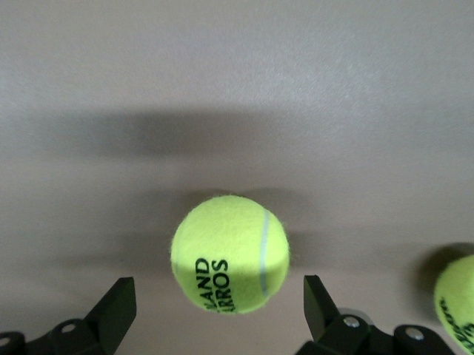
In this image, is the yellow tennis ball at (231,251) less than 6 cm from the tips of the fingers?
Yep.
